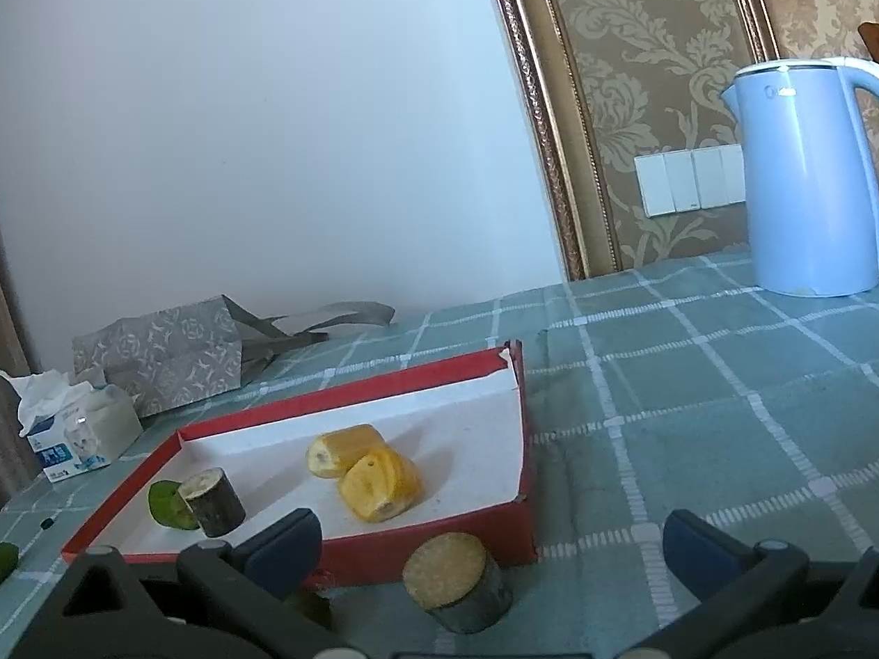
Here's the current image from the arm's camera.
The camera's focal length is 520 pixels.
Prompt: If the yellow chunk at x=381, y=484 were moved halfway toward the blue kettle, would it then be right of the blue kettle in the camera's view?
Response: No.

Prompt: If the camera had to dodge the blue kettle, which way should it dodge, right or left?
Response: Left.

